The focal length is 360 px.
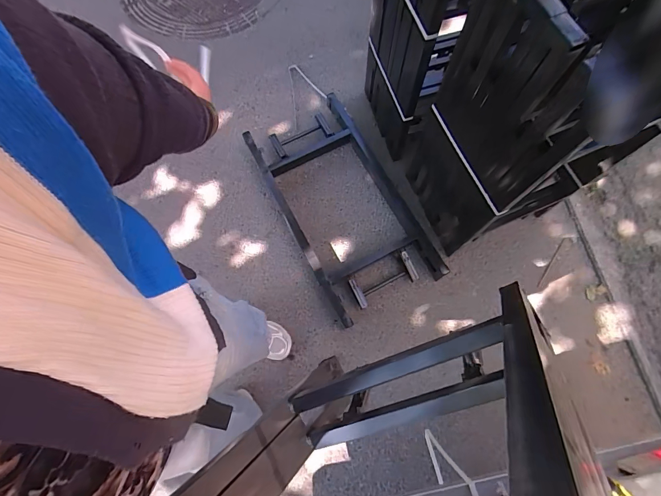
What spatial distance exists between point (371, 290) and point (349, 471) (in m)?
0.598

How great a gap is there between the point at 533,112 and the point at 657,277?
945 millimetres

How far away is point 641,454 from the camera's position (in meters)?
0.750

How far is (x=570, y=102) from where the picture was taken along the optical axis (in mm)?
618

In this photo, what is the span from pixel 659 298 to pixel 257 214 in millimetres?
1447

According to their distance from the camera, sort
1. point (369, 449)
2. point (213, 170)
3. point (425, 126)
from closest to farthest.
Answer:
1. point (369, 449)
2. point (425, 126)
3. point (213, 170)

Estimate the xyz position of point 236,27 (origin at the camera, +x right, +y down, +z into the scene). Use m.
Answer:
(-0.456, -1.074, 1.730)

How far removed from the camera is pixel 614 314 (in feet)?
4.103

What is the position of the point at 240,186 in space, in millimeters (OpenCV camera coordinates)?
(-365, -248, 1438)

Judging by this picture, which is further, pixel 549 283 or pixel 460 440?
pixel 549 283

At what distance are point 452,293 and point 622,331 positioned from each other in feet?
1.906

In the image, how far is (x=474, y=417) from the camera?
3.842ft

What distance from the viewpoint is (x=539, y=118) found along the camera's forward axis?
2.288ft

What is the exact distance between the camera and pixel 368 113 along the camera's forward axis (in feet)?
4.979

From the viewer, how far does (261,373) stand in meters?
1.241

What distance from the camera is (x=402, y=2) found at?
958 mm

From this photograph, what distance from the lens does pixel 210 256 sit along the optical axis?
1368 millimetres

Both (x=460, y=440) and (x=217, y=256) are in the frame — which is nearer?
(x=460, y=440)

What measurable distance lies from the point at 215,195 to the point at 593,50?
1.252 meters

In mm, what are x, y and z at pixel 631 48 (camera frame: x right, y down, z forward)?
(645, -428, 763)

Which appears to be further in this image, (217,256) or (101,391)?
(217,256)

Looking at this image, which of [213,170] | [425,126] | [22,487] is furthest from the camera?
[213,170]

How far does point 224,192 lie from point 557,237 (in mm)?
1309
